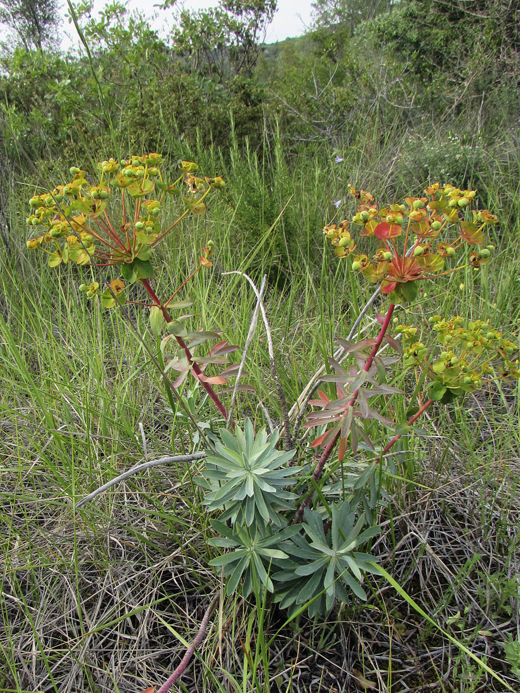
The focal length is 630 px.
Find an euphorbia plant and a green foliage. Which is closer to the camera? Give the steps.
Euphorbia plant: at (399, 277), depth ~ 60.7 cm
Green foliage: at (325, 561), depth ~ 69.3 cm
Depths: 60.7 < 69.3
Closer to the camera: euphorbia plant
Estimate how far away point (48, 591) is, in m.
0.79
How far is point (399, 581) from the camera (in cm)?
80.2
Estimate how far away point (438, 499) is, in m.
0.85
